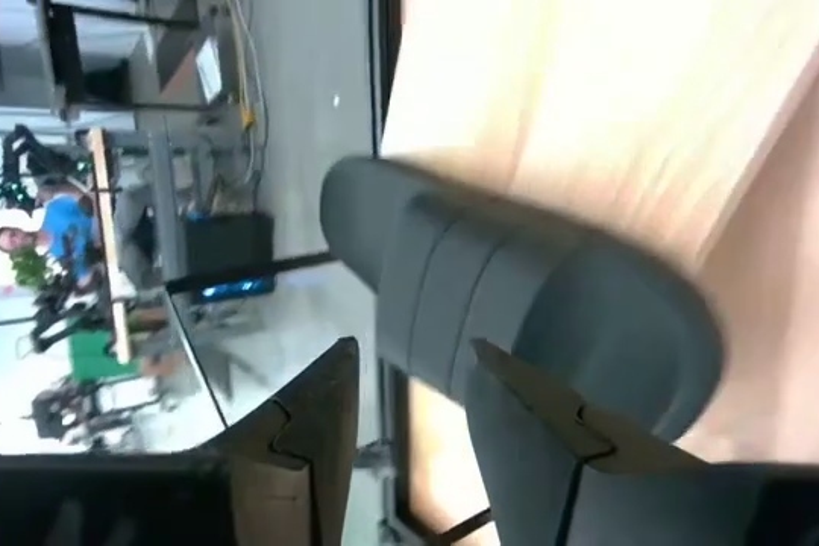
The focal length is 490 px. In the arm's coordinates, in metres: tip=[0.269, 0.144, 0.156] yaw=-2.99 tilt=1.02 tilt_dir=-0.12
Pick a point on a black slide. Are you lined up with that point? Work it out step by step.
Black slide: pixel (517, 288)
Where the gripper would land, going straight down: (641, 318)
Offset right in the picture ≈ -0.036 m
Offset up in the picture ≈ 0.007 m
Picture right, in the arm's axes = (cos(yaw), sin(yaw)) = (cos(-2.99), sin(-2.99)) = (-0.989, -0.151)
Picture up, in the arm's axes = (-sin(yaw), cos(yaw)) = (0.151, -0.989)
Move = offset right × picture right + offset up × picture up = -0.036 × (-0.989, -0.151) + 0.007 × (0.151, -0.989) = (0.037, -0.001) m
Goal = tip + move = (0.269, 0.144) + (0.037, -0.001) = (0.306, 0.143) m
Distance to move = √(0.037² + (-0.001)²) = 0.037 m
Lined up (within 0.02 m)? 0.037 ≥ 0.02, so no
